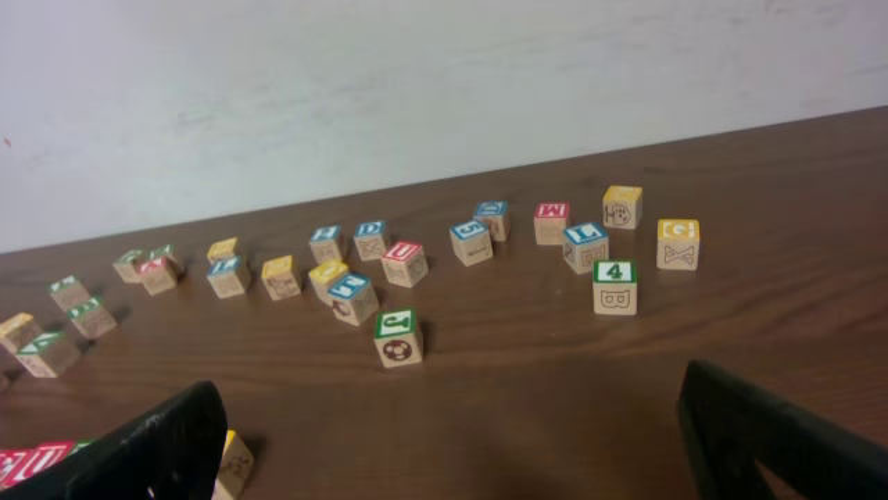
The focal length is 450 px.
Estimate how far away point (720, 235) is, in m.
0.392
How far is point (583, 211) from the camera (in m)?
0.474
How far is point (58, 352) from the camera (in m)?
0.421
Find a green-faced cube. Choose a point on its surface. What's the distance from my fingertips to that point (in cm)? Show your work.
Where the fingertips would meet: pixel (438, 413), depth ≈ 9.5 cm
Green-faced cube: pixel (398, 335), depth ≈ 32.6 cm
Forward = object depth - fingertip depth = 32.6 - 9.5 = 23.1 cm
Right of the fingertips ≈ -2.9 cm
Down from the fingertips ≈ 2.8 cm
Total distance = √(forward² + right² + down²) = √(23.1² + (-2.9)² + 2.8²) = 23.4 cm
